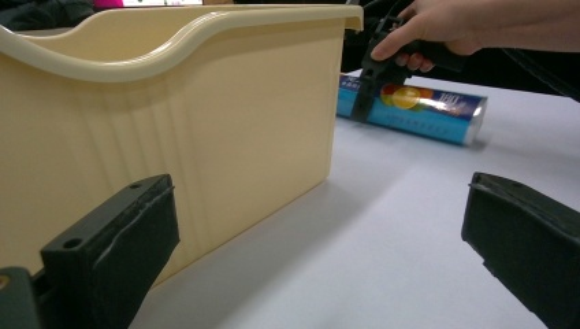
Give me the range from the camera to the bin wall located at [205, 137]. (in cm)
17.7
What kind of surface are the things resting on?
A smooth, pale white surface
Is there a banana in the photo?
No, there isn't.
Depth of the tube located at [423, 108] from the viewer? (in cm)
36.6
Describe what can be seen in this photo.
A large cream plastic bin stands on a pale surface, with a blue cylindrical container lying on its side behind it. A hand holds a black tool against the container. Two dark gripper jaws show at the lower left and right of the view.
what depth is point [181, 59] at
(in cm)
13.8
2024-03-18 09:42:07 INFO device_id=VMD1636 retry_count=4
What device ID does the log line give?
VMD1636
